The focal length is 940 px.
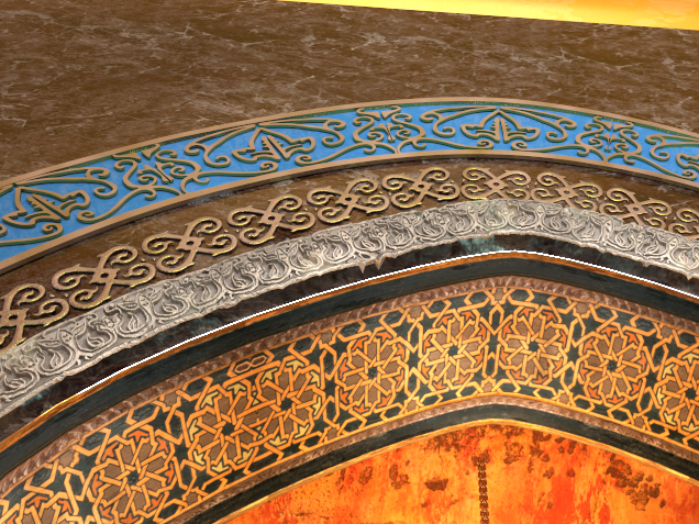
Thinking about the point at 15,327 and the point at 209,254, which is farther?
the point at 209,254

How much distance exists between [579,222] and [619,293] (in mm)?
361

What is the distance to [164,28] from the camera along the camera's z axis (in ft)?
18.1

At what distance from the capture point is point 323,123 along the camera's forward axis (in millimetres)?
4780

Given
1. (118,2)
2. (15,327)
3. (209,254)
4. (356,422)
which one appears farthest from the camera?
(118,2)

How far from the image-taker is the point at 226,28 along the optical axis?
5520mm

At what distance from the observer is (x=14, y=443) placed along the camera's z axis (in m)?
3.37

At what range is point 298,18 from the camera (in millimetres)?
5635

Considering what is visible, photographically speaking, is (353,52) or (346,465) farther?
(353,52)

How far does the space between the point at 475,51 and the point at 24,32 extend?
2.29 metres

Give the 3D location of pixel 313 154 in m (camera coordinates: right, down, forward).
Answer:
(-0.16, -0.50, 4.58)

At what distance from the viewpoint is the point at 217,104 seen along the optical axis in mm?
4912

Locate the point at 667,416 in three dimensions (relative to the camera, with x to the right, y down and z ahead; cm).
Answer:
(150, 73, 423)

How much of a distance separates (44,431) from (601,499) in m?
4.02

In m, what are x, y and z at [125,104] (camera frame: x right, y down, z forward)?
(-1.02, -0.73, 4.90)

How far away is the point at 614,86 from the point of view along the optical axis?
512cm

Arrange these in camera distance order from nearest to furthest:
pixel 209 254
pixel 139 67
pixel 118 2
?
pixel 209 254 → pixel 139 67 → pixel 118 2

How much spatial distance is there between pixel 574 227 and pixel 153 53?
98.3 inches

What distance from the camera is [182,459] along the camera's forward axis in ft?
13.1

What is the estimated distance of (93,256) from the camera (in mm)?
4036

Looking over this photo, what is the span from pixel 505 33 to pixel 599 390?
7.63 ft

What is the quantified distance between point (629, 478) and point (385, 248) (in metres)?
3.29

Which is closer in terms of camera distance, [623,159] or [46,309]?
[46,309]
